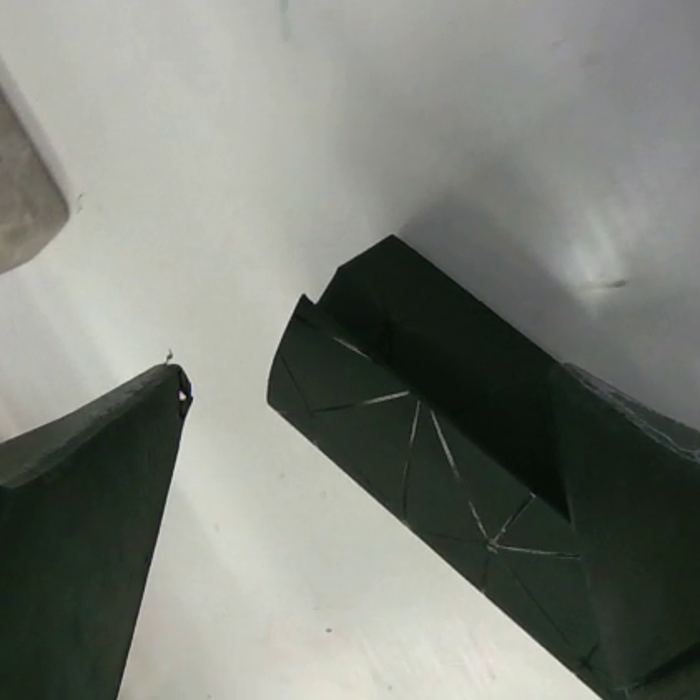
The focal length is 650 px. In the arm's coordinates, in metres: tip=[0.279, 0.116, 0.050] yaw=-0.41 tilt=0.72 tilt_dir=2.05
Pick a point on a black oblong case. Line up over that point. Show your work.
Black oblong case: pixel (456, 433)
Spot straight below the gripper: (366, 374)
Offset right in the picture ≈ 0.023 m
Offset up in the picture ≈ -0.006 m
Picture right, in the arm's axes = (cos(yaw), sin(yaw)) = (cos(-0.41), sin(-0.41)) = (0.917, -0.399)
Picture up, in the arm's axes = (-sin(yaw), cos(yaw)) = (0.399, 0.917)
Move = offset right × picture right + offset up × picture up = 0.023 × (0.917, -0.399) + (-0.006) × (0.399, 0.917) = (0.019, -0.015) m
Target = tip + move = (0.279, 0.116) + (0.019, -0.015) = (0.298, 0.101) m
Distance to move = √(0.019² + (-0.015)²) = 0.024 m
Lined up before the move (within 0.02 m)? 0.024 ≥ 0.02, so no
